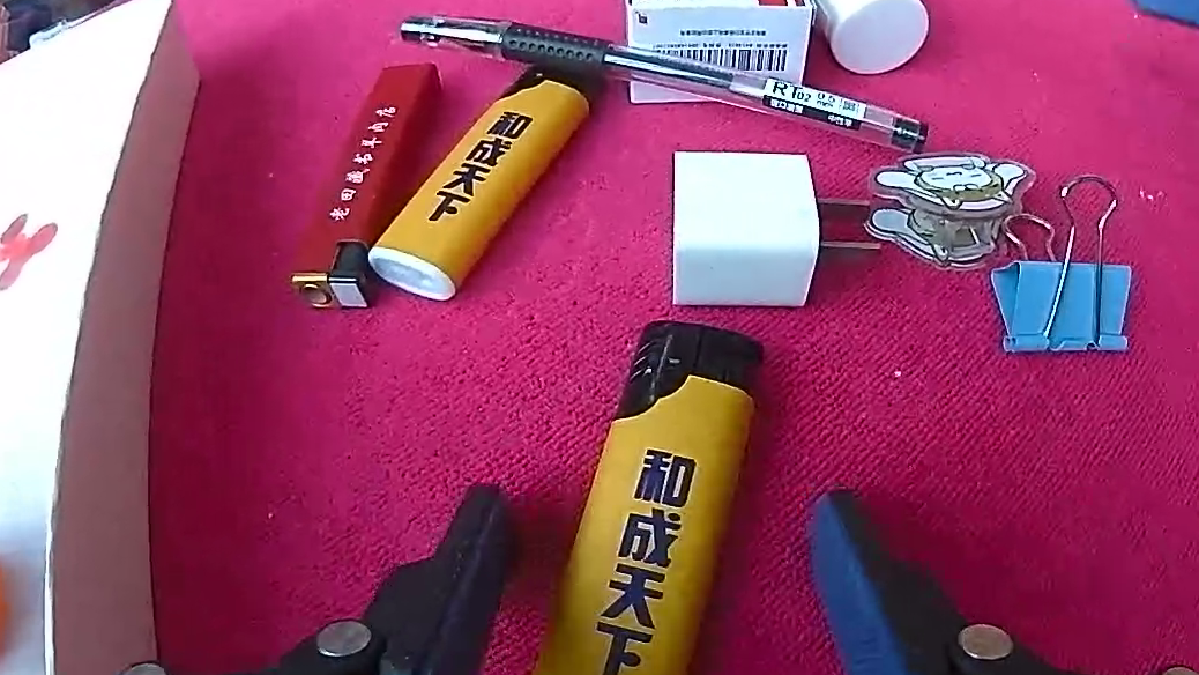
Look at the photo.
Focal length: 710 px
<question>Wider than 4 centimeters? I mean the white charger. (Y/N)</question>
<answer>N</answer>
<question>How far is the keychain charm at (952,194) away from the pink tablecloth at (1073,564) (centimeters)? No need to be exact. Just the number.</question>
<answer>8</answer>
